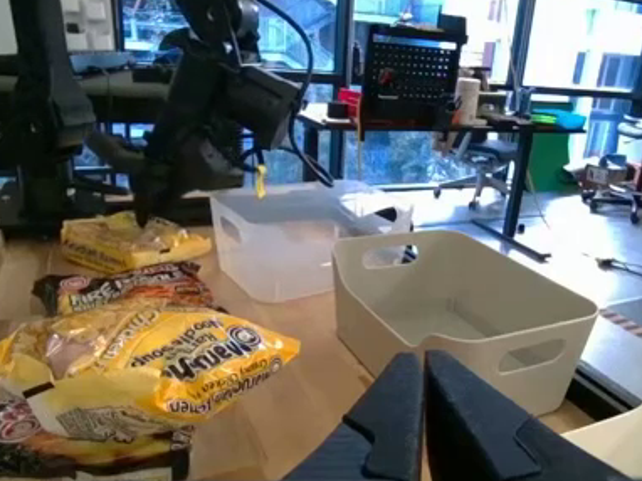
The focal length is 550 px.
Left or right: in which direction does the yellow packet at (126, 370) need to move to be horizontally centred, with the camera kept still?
Right.
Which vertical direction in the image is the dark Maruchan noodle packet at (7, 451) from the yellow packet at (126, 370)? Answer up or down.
Down.
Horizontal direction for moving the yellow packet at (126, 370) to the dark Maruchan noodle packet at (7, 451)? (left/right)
Left.
